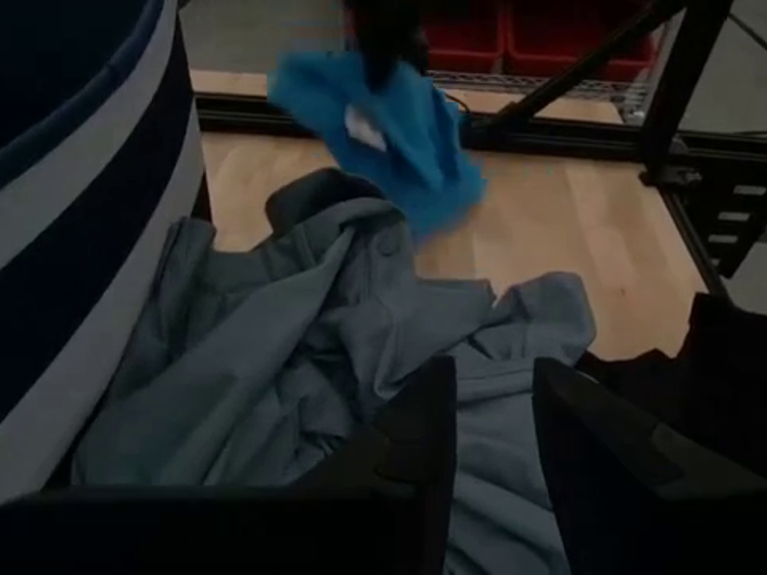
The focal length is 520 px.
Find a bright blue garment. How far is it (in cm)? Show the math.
Location: (425, 176)
Edges: (310, 52), (471, 205)
Apparent span = sqrt((471 - 310)**2 + (205 - 52)**2) = 222 px
Actual span ~ 22.4 cm
Distance = focal length * actual span / apparent span = 520 * 22.4 / 222 = 52.5 cm
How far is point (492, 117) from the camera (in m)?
0.70
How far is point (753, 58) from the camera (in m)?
3.13
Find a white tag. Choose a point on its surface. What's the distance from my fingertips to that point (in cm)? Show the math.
Where the fingertips would meet: pixel (497, 383), depth ~ 11.0 cm
White tag: pixel (361, 130), depth ~ 45.5 cm
Forward = object depth - fingertip depth = 45.5 - 11.0 = 34.5 cm
Right of the fingertips ~ -8.7 cm
Down from the fingertips ~ -16.2 cm
Total distance = sqrt(forward**2 + right**2 + down**2) = sqrt(34.5**2 + (-8.7)**2 + (-16.2)**2) = 39.1 cm
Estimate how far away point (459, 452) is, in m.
0.29
